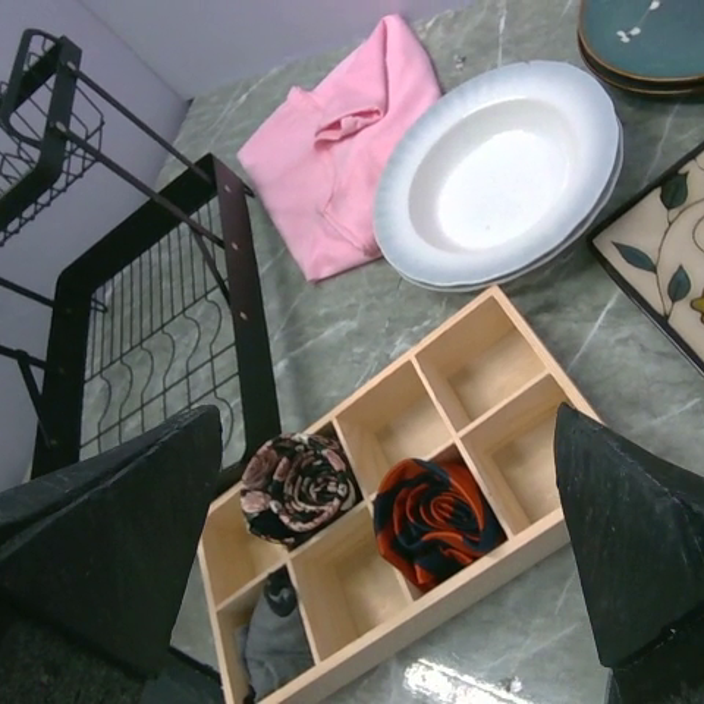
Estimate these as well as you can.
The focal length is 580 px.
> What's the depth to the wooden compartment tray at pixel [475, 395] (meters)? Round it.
It's about 0.43 m away.
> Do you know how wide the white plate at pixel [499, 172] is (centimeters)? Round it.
Something like 20 cm.
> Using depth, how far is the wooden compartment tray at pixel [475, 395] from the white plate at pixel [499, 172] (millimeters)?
Close to 194 mm.
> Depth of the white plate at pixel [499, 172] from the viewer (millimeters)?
Maybe 488 mm.
